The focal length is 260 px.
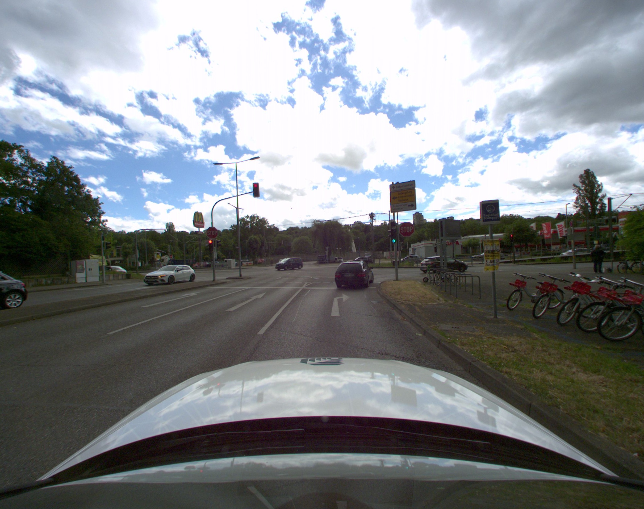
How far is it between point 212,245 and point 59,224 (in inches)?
1908

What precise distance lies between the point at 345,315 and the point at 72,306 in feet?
28.9

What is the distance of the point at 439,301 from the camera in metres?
9.48

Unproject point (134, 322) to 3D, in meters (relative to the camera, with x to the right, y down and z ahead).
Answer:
(-4.79, 1.72, 6.48)

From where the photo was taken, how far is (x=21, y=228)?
1690cm

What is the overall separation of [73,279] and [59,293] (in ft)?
22.7

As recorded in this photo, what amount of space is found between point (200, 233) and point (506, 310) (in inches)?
2877

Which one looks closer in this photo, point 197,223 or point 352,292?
point 352,292

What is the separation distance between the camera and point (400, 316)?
6.91 m

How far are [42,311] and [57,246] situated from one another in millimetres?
15699

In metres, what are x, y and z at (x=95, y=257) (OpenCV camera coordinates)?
(-22.15, 0.25, 24.92)

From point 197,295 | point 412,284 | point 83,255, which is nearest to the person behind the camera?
point 197,295

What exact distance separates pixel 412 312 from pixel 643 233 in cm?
1751

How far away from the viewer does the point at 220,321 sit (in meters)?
6.54

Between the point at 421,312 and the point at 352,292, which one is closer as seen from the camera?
the point at 421,312

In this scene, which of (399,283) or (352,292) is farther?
(399,283)

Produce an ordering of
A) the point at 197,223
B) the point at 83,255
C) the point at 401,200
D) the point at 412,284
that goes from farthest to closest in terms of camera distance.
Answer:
the point at 197,223 → the point at 83,255 → the point at 401,200 → the point at 412,284

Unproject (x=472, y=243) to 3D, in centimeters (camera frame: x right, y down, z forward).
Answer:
(3085, -213, 5323)

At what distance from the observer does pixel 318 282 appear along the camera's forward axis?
1794cm

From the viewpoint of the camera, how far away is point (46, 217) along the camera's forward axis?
66.9 ft

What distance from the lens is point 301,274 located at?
28.5 metres

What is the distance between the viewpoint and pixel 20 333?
18.2 feet

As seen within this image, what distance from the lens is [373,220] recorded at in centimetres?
3930
